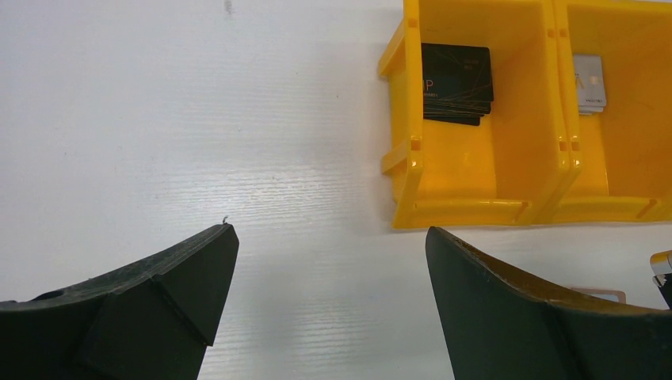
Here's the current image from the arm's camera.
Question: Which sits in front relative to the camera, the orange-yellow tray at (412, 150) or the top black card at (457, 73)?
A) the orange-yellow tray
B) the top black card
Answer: A)

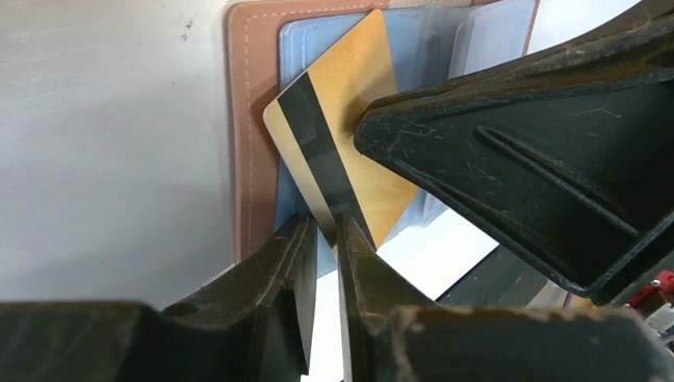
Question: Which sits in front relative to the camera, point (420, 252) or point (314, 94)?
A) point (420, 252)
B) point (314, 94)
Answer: B)

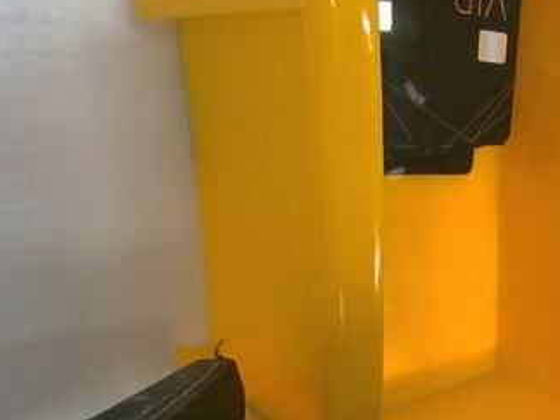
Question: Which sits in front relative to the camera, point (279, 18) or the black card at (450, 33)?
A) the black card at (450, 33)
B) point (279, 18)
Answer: B)

